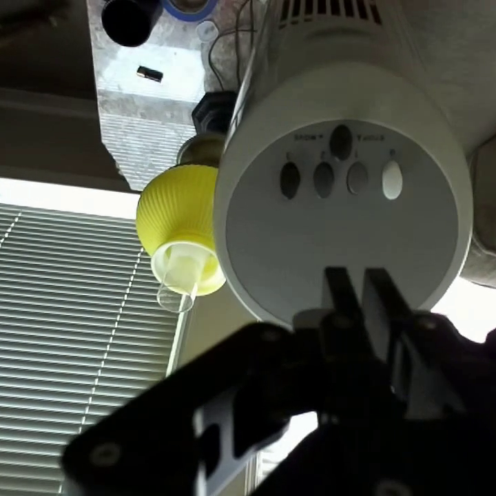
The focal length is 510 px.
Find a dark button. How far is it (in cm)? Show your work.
Location: (290, 180)
Endpoints: (290, 162), (290, 198)
Size in the image = 198 - 162 = 36 px
Real size: about 1.9 cm
Depth = focal length * real size / size in the image = 510 * 1.9 / 36 = 26.9 cm
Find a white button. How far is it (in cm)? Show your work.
Location: (391, 180)
Endpoints: (392, 160), (392, 199)
Size in the image = 199 - 160 = 39 px
Real size: about 2.0 cm
Depth = focal length * real size / size in the image = 510 * 2.0 / 39 = 26.2 cm
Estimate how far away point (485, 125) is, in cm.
87.4
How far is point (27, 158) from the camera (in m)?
1.34
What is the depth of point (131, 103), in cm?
104.1
